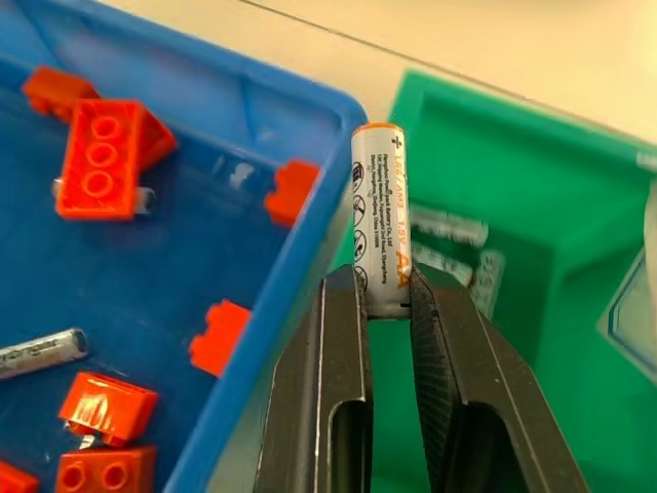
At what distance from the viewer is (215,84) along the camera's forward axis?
18.2 cm

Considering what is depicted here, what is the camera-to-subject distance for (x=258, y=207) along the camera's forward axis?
0.689ft

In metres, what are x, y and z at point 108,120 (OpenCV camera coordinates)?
(-0.108, -0.063, 0.201)

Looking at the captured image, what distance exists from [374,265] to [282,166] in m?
0.135

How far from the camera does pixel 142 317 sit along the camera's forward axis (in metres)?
0.190

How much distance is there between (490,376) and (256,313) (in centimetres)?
9.1

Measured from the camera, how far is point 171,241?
0.666 ft

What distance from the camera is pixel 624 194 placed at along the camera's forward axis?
159 mm

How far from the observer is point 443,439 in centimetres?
6.1

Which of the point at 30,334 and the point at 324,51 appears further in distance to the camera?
the point at 324,51

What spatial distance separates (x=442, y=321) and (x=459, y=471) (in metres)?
0.023

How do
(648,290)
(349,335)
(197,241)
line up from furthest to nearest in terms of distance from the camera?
(197,241), (648,290), (349,335)

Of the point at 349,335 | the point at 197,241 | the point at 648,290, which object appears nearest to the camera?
the point at 349,335

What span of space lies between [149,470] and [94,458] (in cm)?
2.1

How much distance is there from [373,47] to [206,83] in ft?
0.428

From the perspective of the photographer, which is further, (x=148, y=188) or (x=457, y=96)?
(x=148, y=188)

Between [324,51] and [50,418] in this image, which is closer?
[50,418]

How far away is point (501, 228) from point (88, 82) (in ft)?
0.762

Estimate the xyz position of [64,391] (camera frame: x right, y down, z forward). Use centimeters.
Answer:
(-11.4, 6.4, 17.6)

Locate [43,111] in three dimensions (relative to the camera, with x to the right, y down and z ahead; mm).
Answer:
(-151, -73, 217)

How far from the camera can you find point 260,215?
209 millimetres

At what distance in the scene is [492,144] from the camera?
162mm

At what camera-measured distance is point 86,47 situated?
7.63 inches
